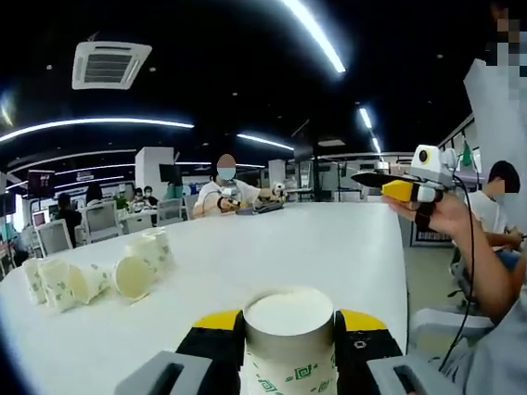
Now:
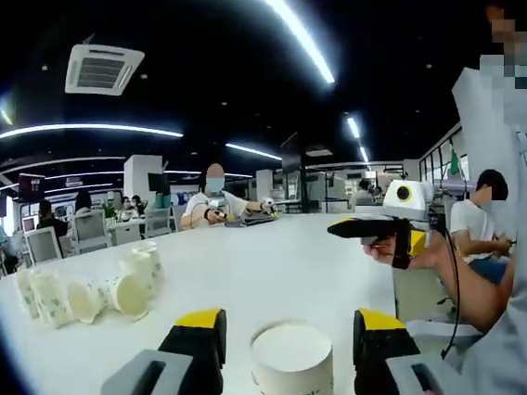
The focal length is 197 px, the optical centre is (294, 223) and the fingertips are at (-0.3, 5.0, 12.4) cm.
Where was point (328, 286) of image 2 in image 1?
[339, 271]
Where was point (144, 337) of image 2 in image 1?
[146, 320]
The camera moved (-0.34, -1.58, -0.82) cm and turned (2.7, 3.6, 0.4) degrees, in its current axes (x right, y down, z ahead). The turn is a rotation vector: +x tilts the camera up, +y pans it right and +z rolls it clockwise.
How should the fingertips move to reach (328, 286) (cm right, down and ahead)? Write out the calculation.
Same point in image 1: (339, 271)
Lens distortion: small
Without the rotation = (339, 271) rotated by (-2.7, -3.6, -0.4) degrees = (327, 280)
Parallax in y = 280 - 286 = -6 px, too small to triangulate
Depth by eye: about 36.4 cm
Right of the camera: about 6.7 cm
Down from the camera: about 12.0 cm
Offset = (right, down, depth) - fingertips = (6.7, 12.0, 36.4) - (-0.3, 5.0, 12.4) = (7.0, 7.0, 24.0) cm
Between the fingers? no
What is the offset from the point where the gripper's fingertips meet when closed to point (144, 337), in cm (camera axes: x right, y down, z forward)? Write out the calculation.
Same point in image 1: (146, 320)
Lens distortion: too large to triangulate
Depth by eye: about 17.9 cm
Right of the camera: about -20.9 cm
Down from the camera: about 15.8 cm
Offset = (right, down, depth) - fingertips = (-20.9, 15.8, 17.9) - (-0.3, 5.0, 12.4) = (-20.6, 10.8, 5.5) cm
Between the fingers? no
